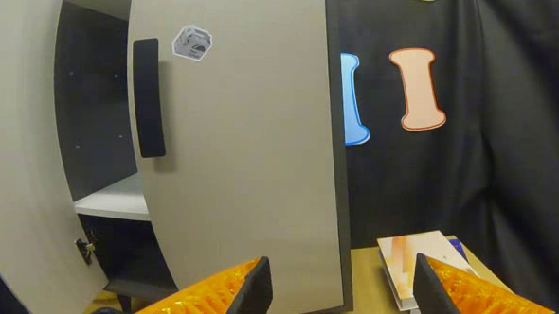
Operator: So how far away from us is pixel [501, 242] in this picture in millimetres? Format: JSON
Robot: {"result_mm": 835}
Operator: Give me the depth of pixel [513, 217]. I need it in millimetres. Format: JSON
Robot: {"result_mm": 790}
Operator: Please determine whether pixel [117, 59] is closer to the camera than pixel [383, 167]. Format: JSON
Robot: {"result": true}
